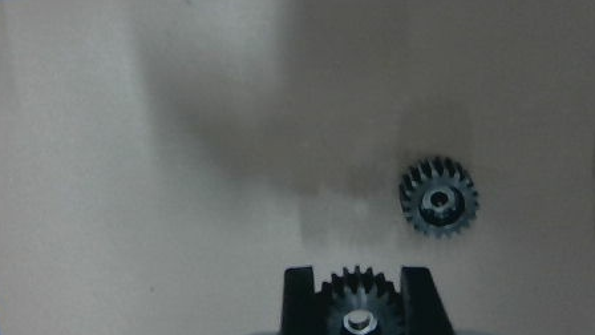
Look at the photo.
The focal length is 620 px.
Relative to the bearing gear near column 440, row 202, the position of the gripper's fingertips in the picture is lower.
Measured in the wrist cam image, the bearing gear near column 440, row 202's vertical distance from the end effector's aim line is 0.8 inches up.
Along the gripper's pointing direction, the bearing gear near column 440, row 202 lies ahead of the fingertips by 0.8 inches.
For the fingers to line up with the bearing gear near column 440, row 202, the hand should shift 1.0 inches to the right.
